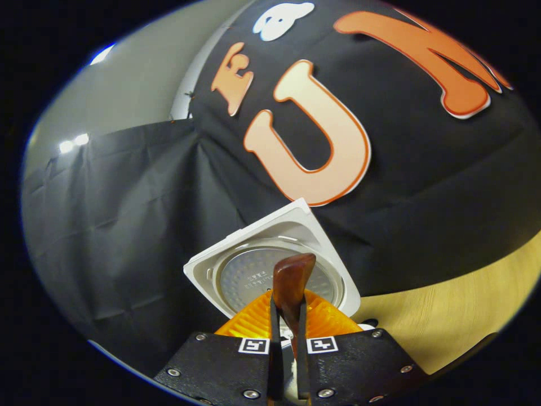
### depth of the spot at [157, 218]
about 579 millimeters

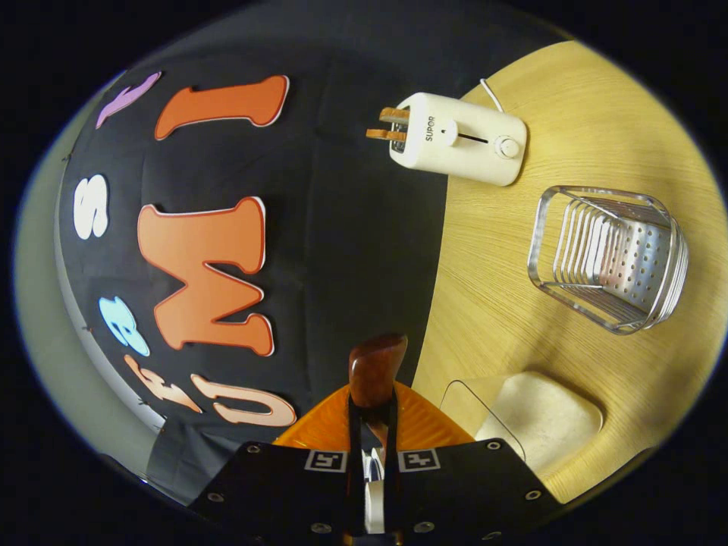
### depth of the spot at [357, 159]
about 422 millimeters

